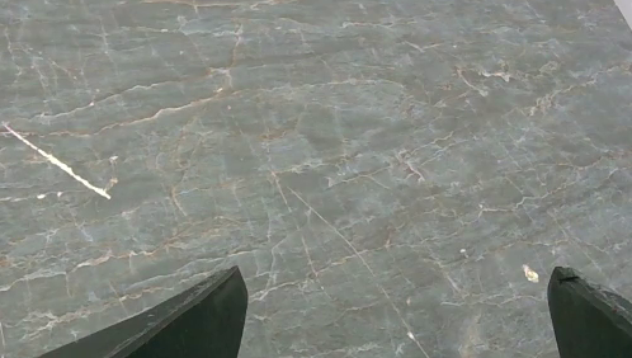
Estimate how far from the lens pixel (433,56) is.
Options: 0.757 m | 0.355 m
0.355 m

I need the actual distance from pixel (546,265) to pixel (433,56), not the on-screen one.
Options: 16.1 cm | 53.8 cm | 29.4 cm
16.1 cm

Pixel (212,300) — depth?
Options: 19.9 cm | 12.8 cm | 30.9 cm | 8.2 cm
12.8 cm

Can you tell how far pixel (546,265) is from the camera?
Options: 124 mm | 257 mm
257 mm

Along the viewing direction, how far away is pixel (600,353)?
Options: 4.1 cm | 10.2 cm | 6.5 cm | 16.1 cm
10.2 cm

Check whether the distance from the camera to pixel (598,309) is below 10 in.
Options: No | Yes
Yes

